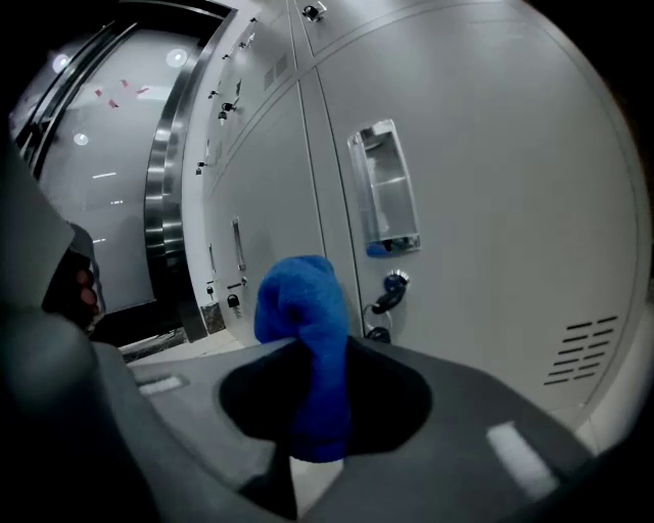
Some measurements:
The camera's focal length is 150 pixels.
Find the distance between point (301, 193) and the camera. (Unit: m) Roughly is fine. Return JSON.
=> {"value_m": 0.16}
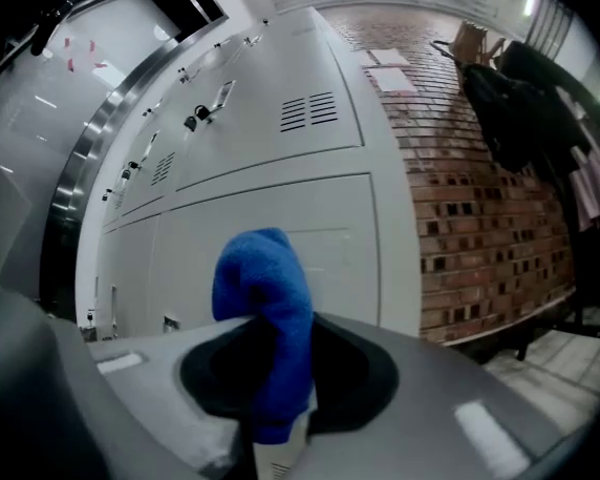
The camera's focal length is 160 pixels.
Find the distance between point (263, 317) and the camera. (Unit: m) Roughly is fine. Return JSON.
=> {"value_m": 0.09}
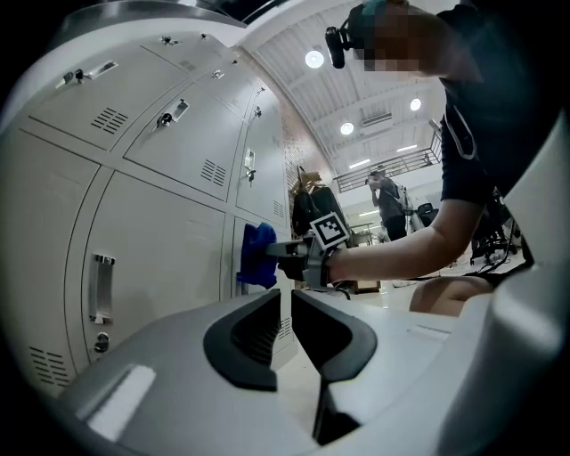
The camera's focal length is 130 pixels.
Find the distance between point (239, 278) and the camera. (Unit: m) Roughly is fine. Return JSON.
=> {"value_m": 0.28}
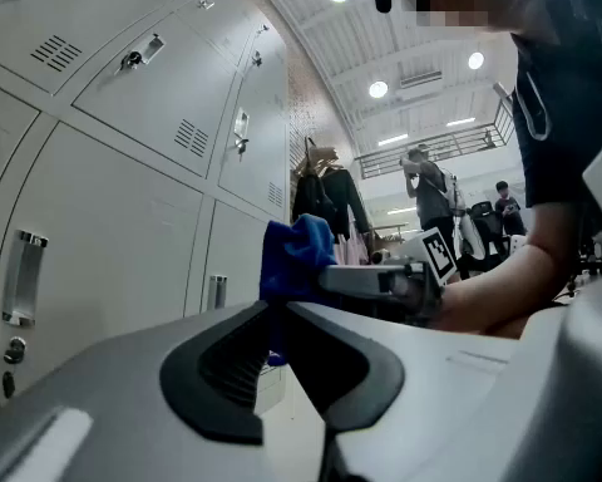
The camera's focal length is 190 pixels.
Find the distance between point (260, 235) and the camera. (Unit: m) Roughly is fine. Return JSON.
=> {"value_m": 0.47}
